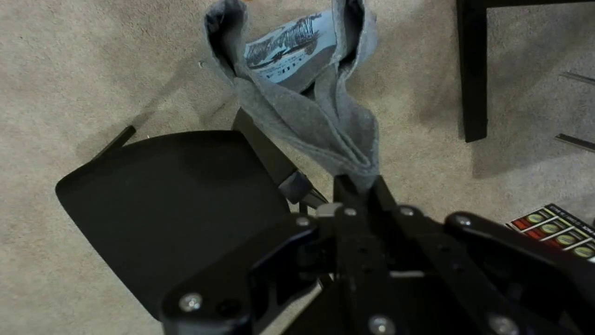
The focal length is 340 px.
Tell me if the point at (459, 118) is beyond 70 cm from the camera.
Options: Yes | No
Yes

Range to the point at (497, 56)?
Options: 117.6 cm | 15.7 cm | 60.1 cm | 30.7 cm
117.6 cm

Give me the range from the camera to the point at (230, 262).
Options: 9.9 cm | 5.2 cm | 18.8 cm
9.9 cm

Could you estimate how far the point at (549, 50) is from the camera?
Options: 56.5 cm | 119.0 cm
119.0 cm

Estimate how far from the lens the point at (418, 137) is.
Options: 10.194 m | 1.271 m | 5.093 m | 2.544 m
1.271 m

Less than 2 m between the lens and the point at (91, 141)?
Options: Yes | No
Yes

